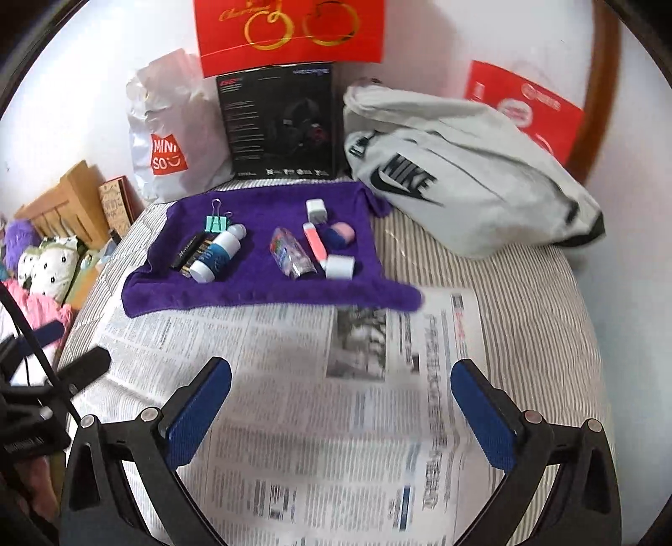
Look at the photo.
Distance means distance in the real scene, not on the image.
The distance of the spot at (x=513, y=249) from the spot at (x=363, y=291) is about 29.0 centimetres.
Along the camera's viewing axis, the spot at (x=448, y=339) is 26.6 centimetres out.
The 3D distance between the spot at (x=471, y=490) and the spot at (x=405, y=262) comes to 29.2 centimetres.
The range from the camera to the spot at (x=363, y=291) is 27.9 centimetres.
Between the spot at (x=471, y=490) and the spot at (x=171, y=315), the greater distance from the camera belongs to the spot at (x=171, y=315).
A straight line from the spot at (x=177, y=299) to the spot at (x=448, y=339) would be 33.1 centimetres long.
The depth of the spot at (x=405, y=262) minus the depth of the spot at (x=177, y=299) comes out to 6.3 centimetres.
